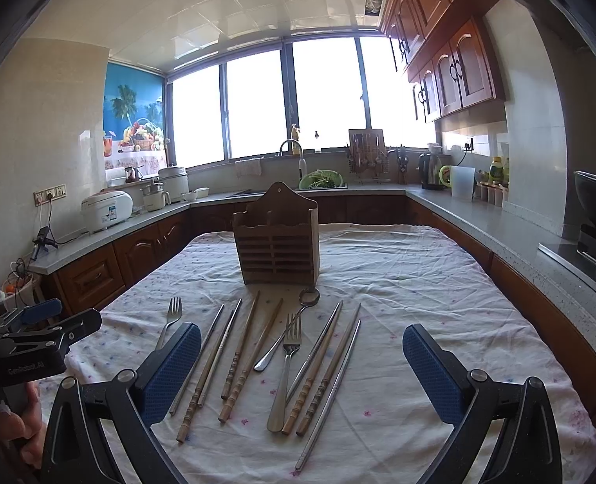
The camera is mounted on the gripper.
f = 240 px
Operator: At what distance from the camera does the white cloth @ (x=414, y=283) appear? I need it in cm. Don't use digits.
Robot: thirty-nine centimetres
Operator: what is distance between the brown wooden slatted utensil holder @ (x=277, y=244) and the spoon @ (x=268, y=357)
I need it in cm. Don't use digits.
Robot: twenty-one centimetres
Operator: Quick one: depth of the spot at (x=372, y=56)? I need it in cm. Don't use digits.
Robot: one hundred sixty-five centimetres
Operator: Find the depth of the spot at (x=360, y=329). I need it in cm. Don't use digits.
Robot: thirty centimetres
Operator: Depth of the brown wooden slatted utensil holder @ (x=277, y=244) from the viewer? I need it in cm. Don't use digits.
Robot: forty-two centimetres
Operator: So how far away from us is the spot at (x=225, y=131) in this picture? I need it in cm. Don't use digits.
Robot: two hundred eleven centimetres
